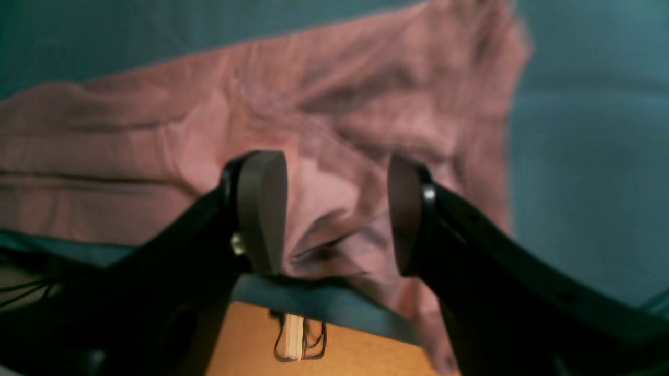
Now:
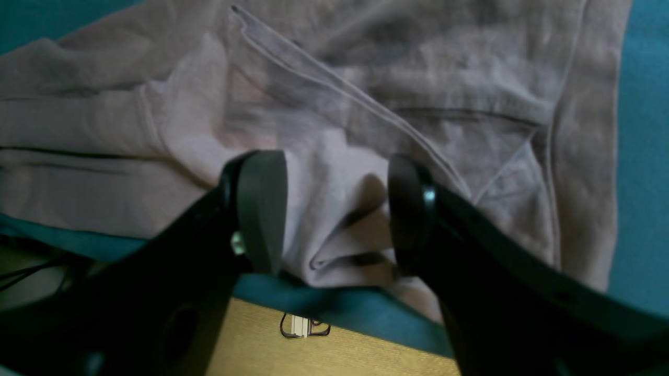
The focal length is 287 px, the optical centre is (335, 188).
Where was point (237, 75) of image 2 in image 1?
[236, 120]
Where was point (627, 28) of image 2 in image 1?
[514, 89]
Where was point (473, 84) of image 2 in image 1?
[404, 129]
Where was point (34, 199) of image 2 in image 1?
[55, 218]
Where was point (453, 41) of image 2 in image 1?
[390, 99]
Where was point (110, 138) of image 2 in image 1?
[133, 166]
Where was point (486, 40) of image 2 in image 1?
[411, 100]
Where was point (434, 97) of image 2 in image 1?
[378, 137]
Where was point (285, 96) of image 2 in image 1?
[273, 135]
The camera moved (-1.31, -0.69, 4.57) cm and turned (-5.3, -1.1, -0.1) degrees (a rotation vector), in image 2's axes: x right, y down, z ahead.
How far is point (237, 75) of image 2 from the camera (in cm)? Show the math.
Same point in image 1: (236, 120)
Lens distortion: small
Corrected for the turn = (236, 120) rotated by (5.3, 1.1, 0.1) degrees = (240, 92)
Disparity in y = 92 - 75 = 17 px
Pixels from centre = 92 - 188 = -96 px
Depth = (focal length * move down - pixels from centre * move ahead) / disparity = (287 * (-0.69) - (-96) * 4.57) / 17 = (-198.03 - (-438.72)) / 17 = 240.69 / 17 = 14.2 cm
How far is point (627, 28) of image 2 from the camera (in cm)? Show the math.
Same point in image 1: (514, 89)
Lens distortion: too large to triangulate
Depth: about 12.0 cm
